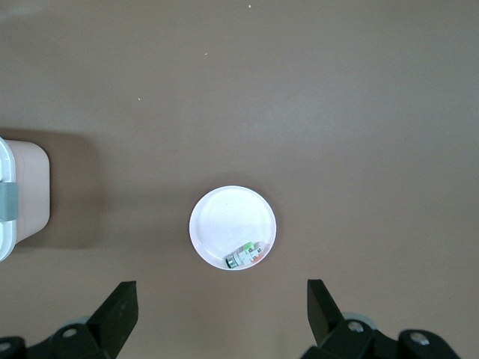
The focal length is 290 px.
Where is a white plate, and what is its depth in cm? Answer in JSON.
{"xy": [232, 217], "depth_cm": 62.8}
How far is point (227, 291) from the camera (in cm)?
65.0
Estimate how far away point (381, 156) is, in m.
0.61
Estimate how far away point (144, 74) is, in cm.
60.0
